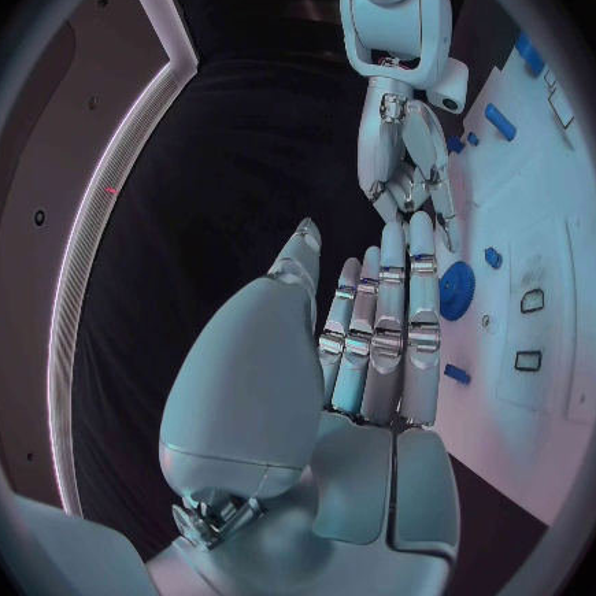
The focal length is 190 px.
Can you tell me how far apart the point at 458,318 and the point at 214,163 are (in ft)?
2.966

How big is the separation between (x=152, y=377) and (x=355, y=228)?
2.944ft

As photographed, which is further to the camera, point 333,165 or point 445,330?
point 333,165

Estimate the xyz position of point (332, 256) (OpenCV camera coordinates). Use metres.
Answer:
(0.110, -0.106, 0.587)

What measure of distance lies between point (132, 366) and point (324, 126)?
3.861 feet

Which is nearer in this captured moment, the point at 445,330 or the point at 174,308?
the point at 445,330

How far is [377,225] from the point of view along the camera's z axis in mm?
586

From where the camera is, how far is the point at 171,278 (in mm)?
639

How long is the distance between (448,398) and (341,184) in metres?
0.623

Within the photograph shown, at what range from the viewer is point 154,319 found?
24.57 inches

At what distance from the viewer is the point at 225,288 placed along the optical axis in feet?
1.995

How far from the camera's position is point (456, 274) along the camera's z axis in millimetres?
174

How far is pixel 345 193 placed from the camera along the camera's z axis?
0.610 m

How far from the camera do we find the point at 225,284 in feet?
2.001

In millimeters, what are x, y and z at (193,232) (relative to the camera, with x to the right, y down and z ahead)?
(-412, -211, 654)

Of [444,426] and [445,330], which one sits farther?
[445,330]

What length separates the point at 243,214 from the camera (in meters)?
0.637

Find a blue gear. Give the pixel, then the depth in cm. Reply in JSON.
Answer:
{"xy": [458, 281], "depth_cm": 17.0}
